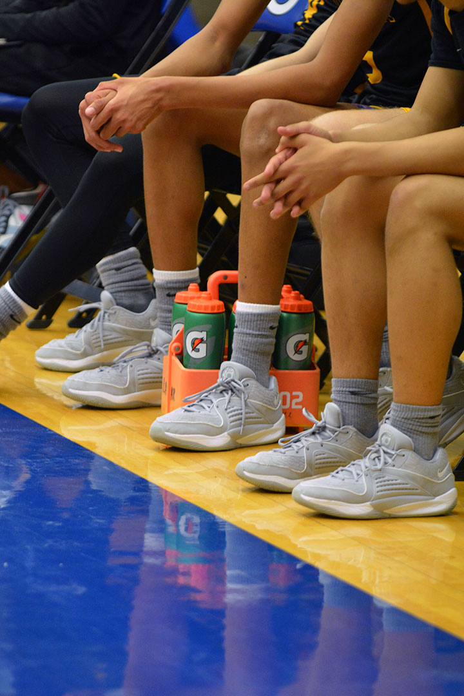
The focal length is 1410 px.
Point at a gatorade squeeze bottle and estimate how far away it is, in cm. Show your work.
Position in the image: (294, 333)
Opposite edges: (290, 368), (298, 292)
Size in the image = √((298 − 290)² + (368 − 292)²) = 76 px
Actual size ≈ 15.9 cm
Distance = focal length × actual size / size in the image = 1410 × 15.9 / 76 = 295.0 cm
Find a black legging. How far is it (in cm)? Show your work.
Position in the image: (87, 191)
Opposite edges: (37, 305), (102, 78)
Size in the image = √((102 − 37)² + (305 − 78)²) = 236 px
Actual size ≈ 52.7 cm
Distance = focal length × actual size / size in the image = 1410 × 52.7 / 236 = 314.9 cm
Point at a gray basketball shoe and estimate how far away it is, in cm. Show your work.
Position in the image: (384, 483)
Opposite edges: (292, 494), (452, 475)
Size in the image = √((452 − 292)² + (494 − 475)²) = 161 px
Actual size ≈ 27.6 cm
Distance = focal length × actual size / size in the image = 1410 × 27.6 / 161 = 241.7 cm
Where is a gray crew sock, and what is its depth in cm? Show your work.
Position in the image: (255, 338)
Opposite edges: (255, 304), (263, 386)
Size in the image = √((263 − 255)² + (386 − 304)²) = 82 px
Actual size ≈ 16.3 cm
Distance = focal length × actual size / size in the image = 1410 × 16.3 / 82 = 280.3 cm
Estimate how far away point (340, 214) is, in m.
2.48
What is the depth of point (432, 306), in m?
2.35
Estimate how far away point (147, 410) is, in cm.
305.9
